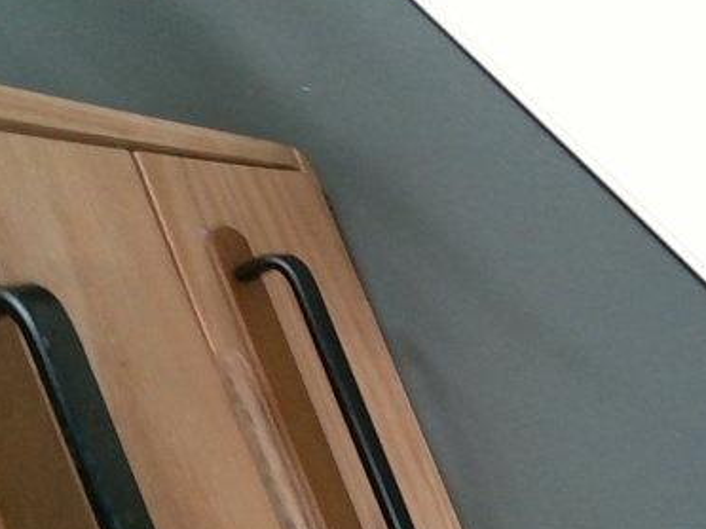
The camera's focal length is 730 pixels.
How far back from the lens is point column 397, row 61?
43.5 centimeters from the camera.
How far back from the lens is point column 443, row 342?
43.5 centimeters from the camera.
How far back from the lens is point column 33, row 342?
18.4 centimeters from the camera.
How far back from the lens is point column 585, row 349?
40.1 centimeters from the camera.
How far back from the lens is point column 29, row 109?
24.7 centimeters from the camera.
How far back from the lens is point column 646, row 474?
39.1 centimeters from the camera.
